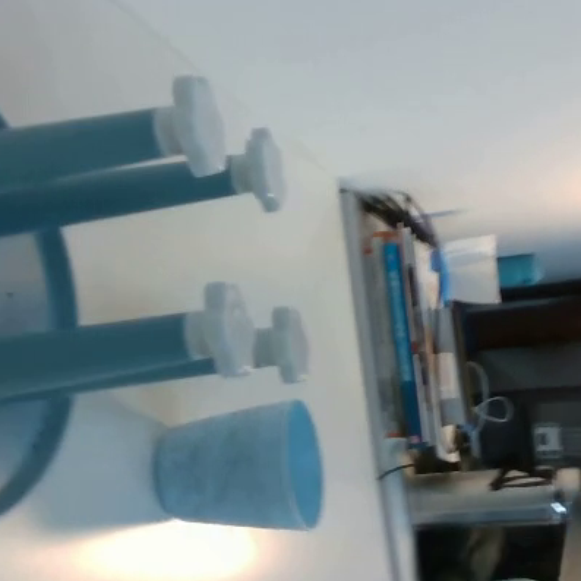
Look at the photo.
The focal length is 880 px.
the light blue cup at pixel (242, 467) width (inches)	2.7
